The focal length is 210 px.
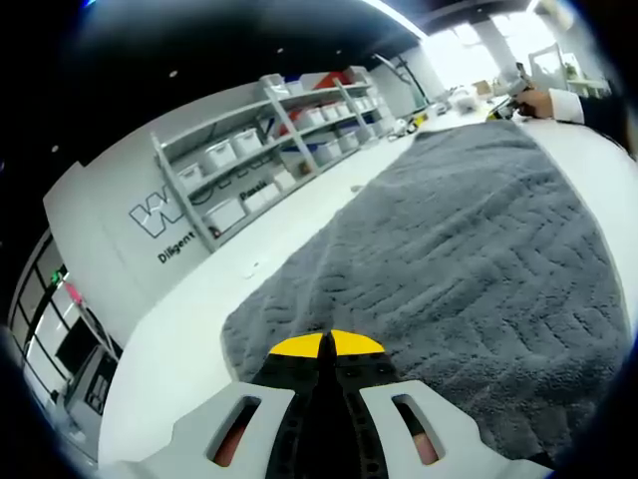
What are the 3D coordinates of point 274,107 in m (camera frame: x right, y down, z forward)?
(-0.601, -1.632, 2.212)

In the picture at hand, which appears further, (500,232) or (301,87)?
(301,87)

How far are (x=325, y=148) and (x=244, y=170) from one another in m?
1.208

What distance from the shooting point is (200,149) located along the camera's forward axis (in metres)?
2.194

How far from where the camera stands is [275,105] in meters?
2.200

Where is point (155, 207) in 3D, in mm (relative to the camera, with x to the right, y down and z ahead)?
(-1959, -374, 1875)

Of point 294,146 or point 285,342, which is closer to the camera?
point 285,342

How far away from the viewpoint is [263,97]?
2357 millimetres

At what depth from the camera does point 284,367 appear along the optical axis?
0.077 meters

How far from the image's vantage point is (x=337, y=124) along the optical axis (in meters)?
3.611

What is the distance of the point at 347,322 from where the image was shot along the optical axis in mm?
123

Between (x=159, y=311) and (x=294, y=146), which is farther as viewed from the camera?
(x=294, y=146)

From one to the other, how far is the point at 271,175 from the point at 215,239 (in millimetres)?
1201

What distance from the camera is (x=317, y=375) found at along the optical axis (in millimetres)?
73

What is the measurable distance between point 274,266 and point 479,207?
27.3cm

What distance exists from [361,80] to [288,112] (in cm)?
238.1

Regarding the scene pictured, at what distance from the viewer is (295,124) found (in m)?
2.833
